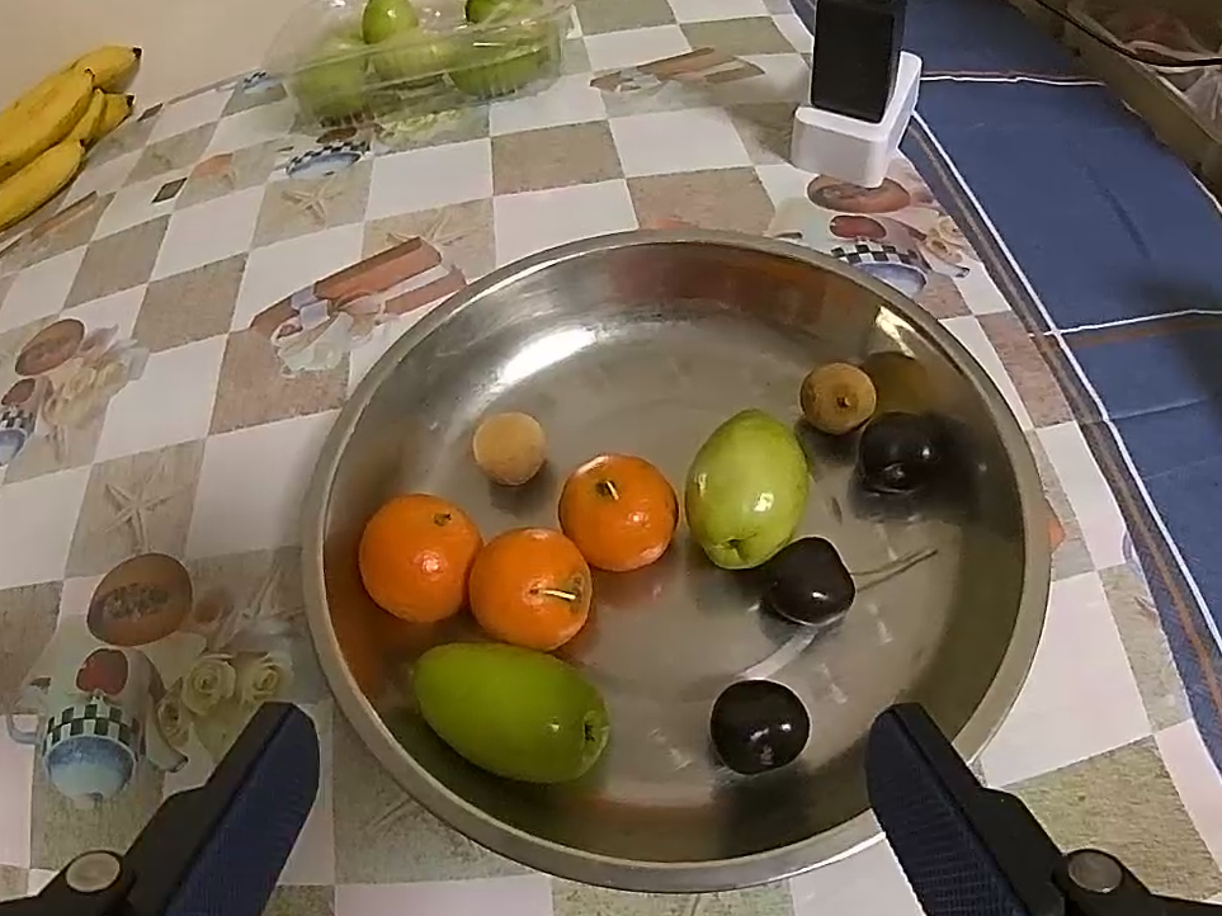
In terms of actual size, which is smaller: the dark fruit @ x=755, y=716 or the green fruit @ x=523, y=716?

dark fruit

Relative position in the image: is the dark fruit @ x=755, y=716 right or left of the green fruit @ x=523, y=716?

right

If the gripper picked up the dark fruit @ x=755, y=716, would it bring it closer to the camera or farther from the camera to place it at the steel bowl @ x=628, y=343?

farther

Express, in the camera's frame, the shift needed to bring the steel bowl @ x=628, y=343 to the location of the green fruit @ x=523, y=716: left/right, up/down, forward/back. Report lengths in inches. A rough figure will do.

1 to the left, 5 down, 4 back

